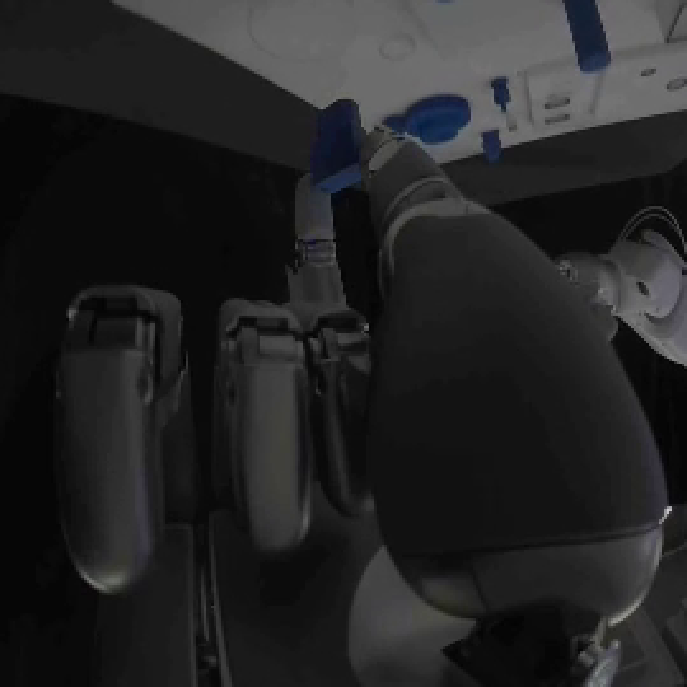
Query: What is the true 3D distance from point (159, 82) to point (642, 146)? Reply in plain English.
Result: distance from point (159, 82) to point (642, 146) is roughly 61.1 cm
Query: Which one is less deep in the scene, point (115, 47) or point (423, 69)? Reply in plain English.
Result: Measured from the camera, the closer of point (115, 47) and point (423, 69) is point (115, 47).
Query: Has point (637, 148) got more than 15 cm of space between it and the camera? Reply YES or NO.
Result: YES
